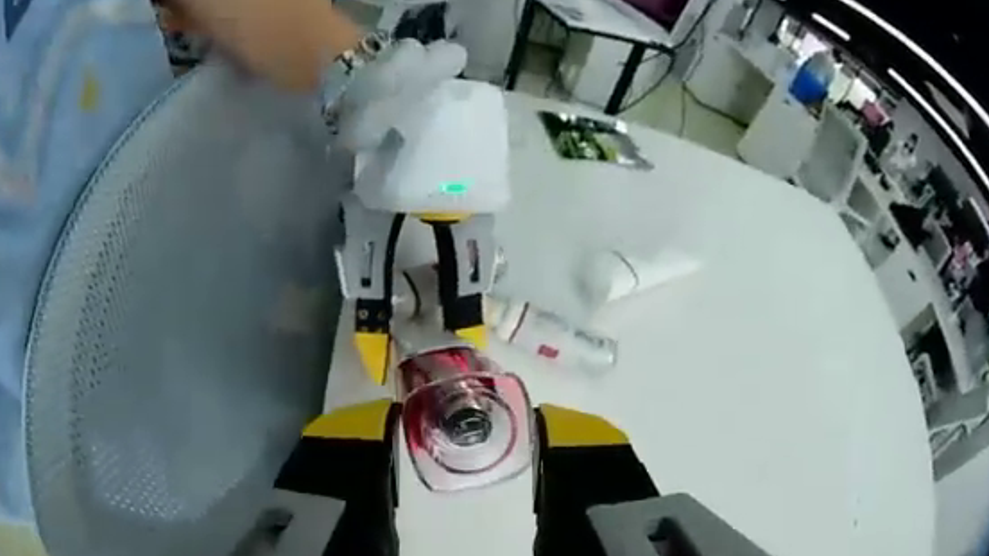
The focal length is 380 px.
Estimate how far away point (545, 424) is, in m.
0.092
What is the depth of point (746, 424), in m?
0.265
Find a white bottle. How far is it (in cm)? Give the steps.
Position in the image: (536, 330)
Edge pixels: (540, 356), (557, 316)
Size in the image = sqrt((557 - 540)**2 + (356 - 316)**2) = 43 px
Physical size ~ 3.2 cm
Depth = focal length * physical size / size in the image = 380 * 3.2 / 43 = 28.3 cm
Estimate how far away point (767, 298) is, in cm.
39.0
